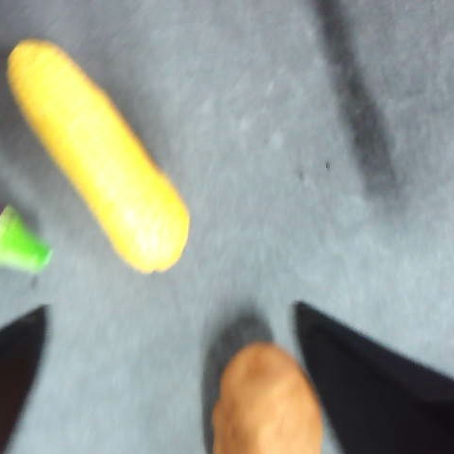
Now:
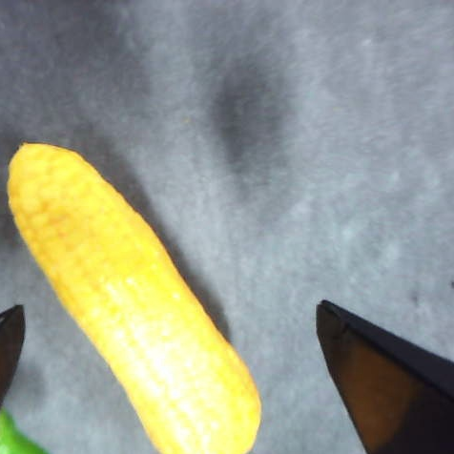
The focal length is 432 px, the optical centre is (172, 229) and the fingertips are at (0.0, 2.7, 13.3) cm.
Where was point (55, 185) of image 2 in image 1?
[39, 62]
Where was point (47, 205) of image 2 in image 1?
[35, 74]
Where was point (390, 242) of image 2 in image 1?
[274, 133]
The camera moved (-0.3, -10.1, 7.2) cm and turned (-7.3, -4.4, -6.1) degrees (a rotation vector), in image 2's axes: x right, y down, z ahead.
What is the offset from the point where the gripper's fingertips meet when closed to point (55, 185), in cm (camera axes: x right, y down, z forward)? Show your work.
Same point in image 1: (39, 62)
Lens distortion: small
With the camera's turn undone = (39, 62) rotated by (7.3, 4.4, 6.1) degrees = (90, -13)
Parallax in y = -13 − 185 = -198 px
Pixels from centre = -13 − 229 = -242 px
Depth = (focal length × move down − pixels from centre × move ahead) ÷ parallax = (432 × (-10.1) − (-242) × 7.2) ÷ (-198) = (-4363.2 − (-1742.4)) ÷ (-198) = -2620.8 ÷ (-198) = 13.2 cm
Right of the camera = (x − centre x) × depth ÷ focal length = (55 − 172) × 13.2 ÷ 432 = -3.6 cm
Down from the camera = (y − centre y) × depth ÷ focal length = (185 − 229) × 13.2 ÷ 432 = -1.3 cm
From the fingertips = (right, down, depth) − fingertips = (-3.6, -1.3, 13.2) − (0.0, 2.7, 13.3) = (-3.6, -4.0, -0.1) cm
Would the fingertips close on that exact spot? no
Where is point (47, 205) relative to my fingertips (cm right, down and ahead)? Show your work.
Same point in image 1: (35, 74)
Lens distortion: small
With the camera's turn undone = (35, 74) rotated by (7.3, 4.4, 6.1) degrees = (85, 0)
Parallax in y = 0 − 205 = -205 px
Pixels from centre = 0 − 229 = -229 px
Depth = (focal length × move down − pixels from centre × move ahead) ÷ parallax = (432 × (-10.1) − (-229) × 7.2) ÷ (-205) = (-4363.2 − (-1648.8)) ÷ (-205) = -2714.4 ÷ (-205) = 13.2 cm
Right of the camera = (x − centre x) × depth ÷ focal length = (47 − 172) × 13.2 ÷ 432 = -3.8 cm
Down from the camera = (y − centre y) × depth ÷ focal length = (205 − 229) × 13.2 ÷ 432 = -0.7 cm
From the fingertips = (right, down, depth) − fingertips = (-3.8, -0.7, 13.2) − (0.0, 2.7, 13.3) = (-3.8, -3.4, -0.1) cm
Would the fingertips close on that exact spot? no
